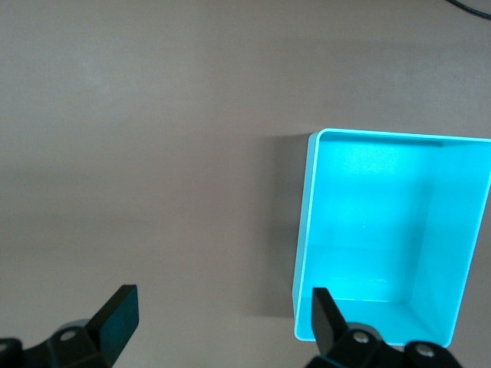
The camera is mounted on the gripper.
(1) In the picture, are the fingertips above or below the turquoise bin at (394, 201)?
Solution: below
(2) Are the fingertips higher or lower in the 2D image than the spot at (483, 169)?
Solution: lower
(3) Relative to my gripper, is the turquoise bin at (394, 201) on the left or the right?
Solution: right
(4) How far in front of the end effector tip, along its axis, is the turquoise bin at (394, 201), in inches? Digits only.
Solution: 13.5
